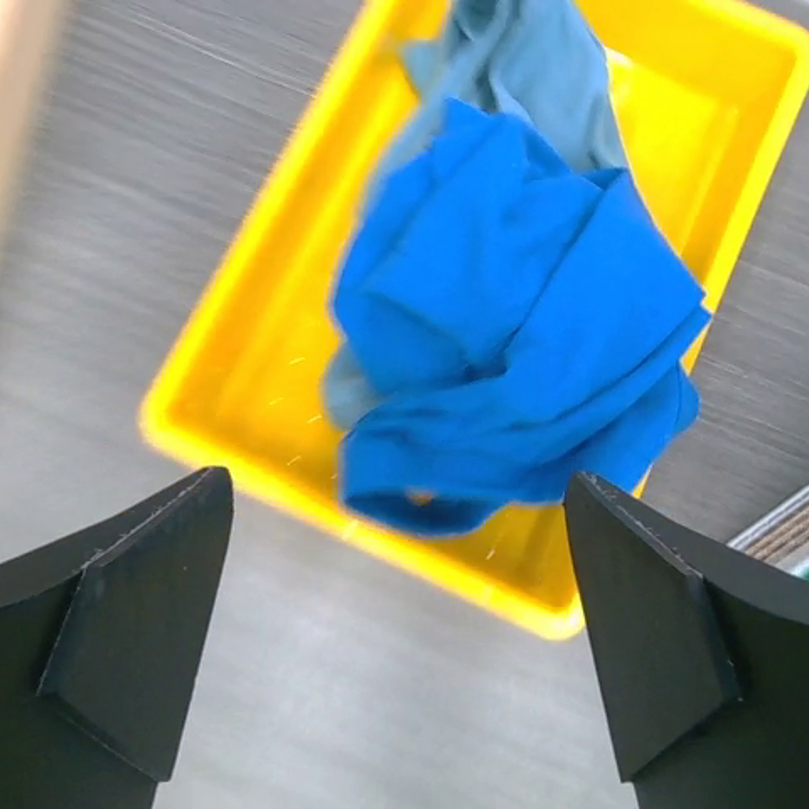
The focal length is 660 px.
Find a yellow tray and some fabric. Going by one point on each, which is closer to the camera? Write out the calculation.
Yellow tray: at (710, 75), depth ≈ 41.9 cm
Fabric: at (518, 310), depth ≈ 31.4 cm
Compare the depths: 31.4 < 41.9
Closer to the camera: fabric
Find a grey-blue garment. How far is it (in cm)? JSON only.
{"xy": [526, 59], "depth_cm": 37.1}
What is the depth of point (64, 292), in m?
0.41
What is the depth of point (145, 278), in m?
0.41
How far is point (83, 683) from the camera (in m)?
0.08
